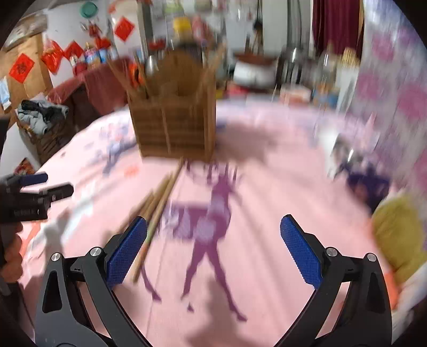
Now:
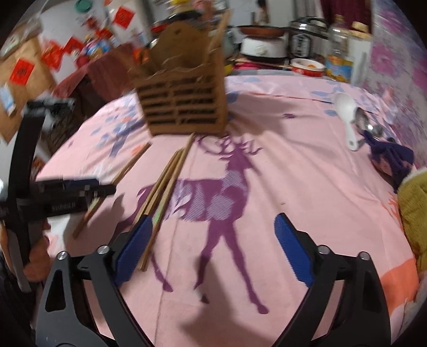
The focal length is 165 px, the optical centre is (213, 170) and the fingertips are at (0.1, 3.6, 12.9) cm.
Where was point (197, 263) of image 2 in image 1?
[183, 277]
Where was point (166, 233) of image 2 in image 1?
[156, 250]
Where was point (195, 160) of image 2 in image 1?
[184, 183]
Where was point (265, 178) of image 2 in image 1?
[246, 204]
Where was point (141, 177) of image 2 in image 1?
[133, 197]
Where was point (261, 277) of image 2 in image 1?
[239, 290]
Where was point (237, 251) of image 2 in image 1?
[219, 267]
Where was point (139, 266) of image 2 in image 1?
[131, 275]
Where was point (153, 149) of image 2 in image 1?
[144, 171]
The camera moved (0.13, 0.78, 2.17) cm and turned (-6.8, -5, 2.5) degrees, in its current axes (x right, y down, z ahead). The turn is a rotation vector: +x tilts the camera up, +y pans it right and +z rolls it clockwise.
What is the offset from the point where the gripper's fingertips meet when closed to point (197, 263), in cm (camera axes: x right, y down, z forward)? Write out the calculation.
In image 1: (183, 277)
Lens distortion: too large to triangulate
Depth by eye ≈ 13.2 cm
Right of the camera ≈ -1.5 cm
Down from the camera ≈ 8.5 cm
From the fingertips = (right, down, depth) − fingertips = (-1.5, 8.5, 13.2) − (0.1, 3.6, 12.9) = (-1.6, 4.9, 0.3) cm
If I closed now, would that point be between the fingertips? no
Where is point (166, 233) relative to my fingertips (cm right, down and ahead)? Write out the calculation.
In image 1: (156, 250)
Lens distortion: too large to triangulate
Depth by eye ≈ 15.5 cm
Right of the camera ≈ -4.8 cm
Down from the camera ≈ 6.5 cm
From the fingertips = (right, down, depth) − fingertips = (-4.8, 6.5, 15.5) − (0.1, 3.6, 12.9) = (-4.9, 2.9, 2.6) cm
If I closed now, would that point be between the fingertips? no
